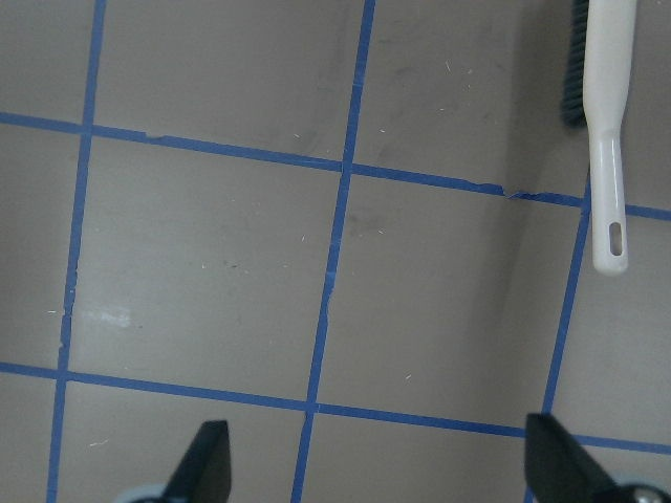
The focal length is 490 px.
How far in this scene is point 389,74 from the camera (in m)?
0.453

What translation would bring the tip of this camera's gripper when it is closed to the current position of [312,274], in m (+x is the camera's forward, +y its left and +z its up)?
(0.311, 0.035, 0.038)

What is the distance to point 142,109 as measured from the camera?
0.450m

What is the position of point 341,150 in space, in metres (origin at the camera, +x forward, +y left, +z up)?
(0.459, -0.004, 0.097)

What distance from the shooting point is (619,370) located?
49.1 centimetres

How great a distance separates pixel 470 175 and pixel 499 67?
103 millimetres

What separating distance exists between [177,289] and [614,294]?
43.0 centimetres

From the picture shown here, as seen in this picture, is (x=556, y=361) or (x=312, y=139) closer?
(x=312, y=139)

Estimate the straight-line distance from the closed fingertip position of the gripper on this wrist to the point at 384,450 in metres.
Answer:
0.363

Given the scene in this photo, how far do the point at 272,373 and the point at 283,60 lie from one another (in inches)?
11.78

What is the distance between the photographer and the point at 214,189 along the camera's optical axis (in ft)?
1.507

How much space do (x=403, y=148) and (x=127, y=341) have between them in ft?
1.065

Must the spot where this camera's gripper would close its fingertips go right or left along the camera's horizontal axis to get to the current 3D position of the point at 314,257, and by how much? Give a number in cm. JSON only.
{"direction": "left", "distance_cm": 3.4}

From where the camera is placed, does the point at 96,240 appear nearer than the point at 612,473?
Yes

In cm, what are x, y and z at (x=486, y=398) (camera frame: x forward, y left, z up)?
(49.0, -15.1, -14.7)

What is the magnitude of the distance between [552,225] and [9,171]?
0.518 m

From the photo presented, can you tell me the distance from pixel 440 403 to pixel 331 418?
111 mm

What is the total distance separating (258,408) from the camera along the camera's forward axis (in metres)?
0.484

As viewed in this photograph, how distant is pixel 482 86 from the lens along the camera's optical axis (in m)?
0.457

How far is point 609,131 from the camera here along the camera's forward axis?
40.7 centimetres

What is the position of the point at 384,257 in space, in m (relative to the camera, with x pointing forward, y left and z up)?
(0.472, -0.046, -0.004)

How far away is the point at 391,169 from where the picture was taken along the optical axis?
46.3 cm

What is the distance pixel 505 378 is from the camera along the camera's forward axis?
489 mm

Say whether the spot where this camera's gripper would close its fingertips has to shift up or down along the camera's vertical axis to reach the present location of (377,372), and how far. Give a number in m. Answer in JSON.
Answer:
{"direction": "down", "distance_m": 0.061}

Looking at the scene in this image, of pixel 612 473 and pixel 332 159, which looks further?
pixel 612 473
